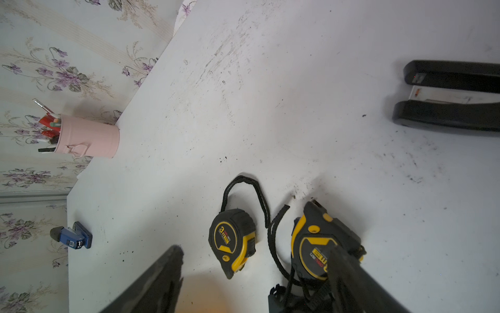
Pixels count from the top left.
> Question for the scene: gripper goes 20 centimetres ahead in its facing direction — is the yellow-and-black tape measure at 231,235 still beyond it?
no
> Figure out whether the yellow-and-black tape measure at 231,235 lies left or right of the hand.
left
